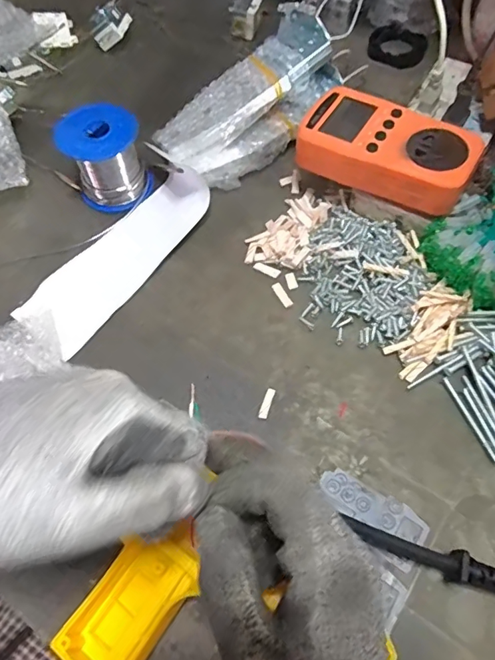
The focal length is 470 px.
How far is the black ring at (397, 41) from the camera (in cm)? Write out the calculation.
Edge pixels: (369, 37), (423, 57)
True size ≈ 6.1 cm
Size in the image = √((423 − 369)² + (57 − 37)²) = 58 px
Depth = focal length × true size / size in the image = 470 × 6.1 / 58 = 49.4 cm
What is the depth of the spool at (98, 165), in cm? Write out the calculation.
Edge pixels: (80, 106), (133, 207)
True size ≈ 9.5 cm
Size in the image = √((133 − 80)² + (207 − 106)²) = 114 px
Depth = focal length × true size / size in the image = 470 × 9.5 / 114 = 39.2 cm
